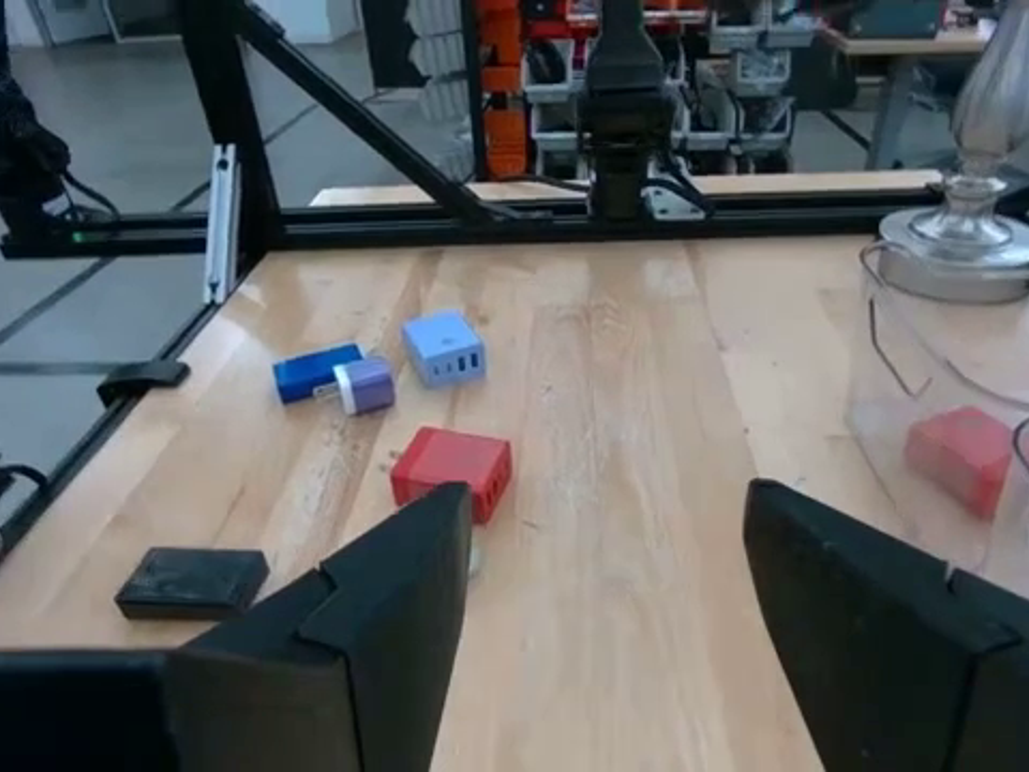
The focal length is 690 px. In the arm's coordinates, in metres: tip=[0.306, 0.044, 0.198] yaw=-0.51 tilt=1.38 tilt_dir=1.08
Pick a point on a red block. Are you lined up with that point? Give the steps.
Red block: pixel (446, 457)
Going straight down, the gripper lands: below the image
Gap right in the image ≈ -0.077 m
Gap up in the image ≈ 0.226 m
Image right, in the arm's axes = (cos(yaw), sin(yaw)) = (cos(-0.51), sin(-0.51)) = (0.873, -0.488)
Image up, in the arm's axes = (-sin(yaw), cos(yaw)) = (0.488, 0.873)
Move = gap right × image right + gap up × image up = -0.077 × (0.873, -0.488) + 0.226 × (0.488, 0.873) = (0.043, 0.235) m
Target = tip + move = (0.306, 0.044) + (0.043, 0.235) = (0.349, 0.279) m
Distance to move = √(0.043² + 0.235²) = 0.239 m
Lined up (within 0.02 m)? 0.239 ≥ 0.02, so no
